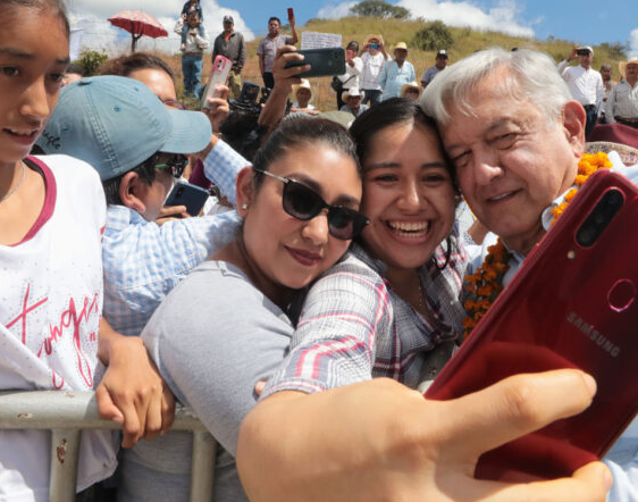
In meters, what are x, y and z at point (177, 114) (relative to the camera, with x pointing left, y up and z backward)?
(0.72, 0.70, -2.70)

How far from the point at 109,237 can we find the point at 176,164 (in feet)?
2.44

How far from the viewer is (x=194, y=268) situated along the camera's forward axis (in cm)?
164

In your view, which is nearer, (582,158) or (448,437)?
(448,437)

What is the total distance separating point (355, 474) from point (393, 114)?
5.57 feet

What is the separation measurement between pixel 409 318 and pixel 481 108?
89cm

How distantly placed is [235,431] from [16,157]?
994 mm

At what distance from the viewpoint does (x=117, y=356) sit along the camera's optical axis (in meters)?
1.40

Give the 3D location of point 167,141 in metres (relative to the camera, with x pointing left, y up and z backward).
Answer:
(0.66, 0.48, -2.32)

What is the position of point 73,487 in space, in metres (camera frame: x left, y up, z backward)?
(0.60, -0.58, -1.32)

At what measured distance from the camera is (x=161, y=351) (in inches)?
52.9

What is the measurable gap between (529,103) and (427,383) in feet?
3.96

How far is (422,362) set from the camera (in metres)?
1.94

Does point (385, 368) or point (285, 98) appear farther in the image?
point (285, 98)

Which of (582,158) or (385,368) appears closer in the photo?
(385,368)

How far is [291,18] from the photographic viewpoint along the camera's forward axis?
18.4 feet

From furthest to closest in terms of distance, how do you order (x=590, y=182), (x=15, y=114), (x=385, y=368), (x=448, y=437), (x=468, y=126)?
(x=468, y=126), (x=385, y=368), (x=15, y=114), (x=590, y=182), (x=448, y=437)

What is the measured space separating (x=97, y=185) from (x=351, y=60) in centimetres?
1379

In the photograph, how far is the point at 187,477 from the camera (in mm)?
1459

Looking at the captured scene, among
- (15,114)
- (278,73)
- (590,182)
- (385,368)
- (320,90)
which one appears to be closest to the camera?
(590,182)

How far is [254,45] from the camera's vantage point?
1351 inches

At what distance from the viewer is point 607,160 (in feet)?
7.77

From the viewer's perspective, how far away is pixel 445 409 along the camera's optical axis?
0.61m
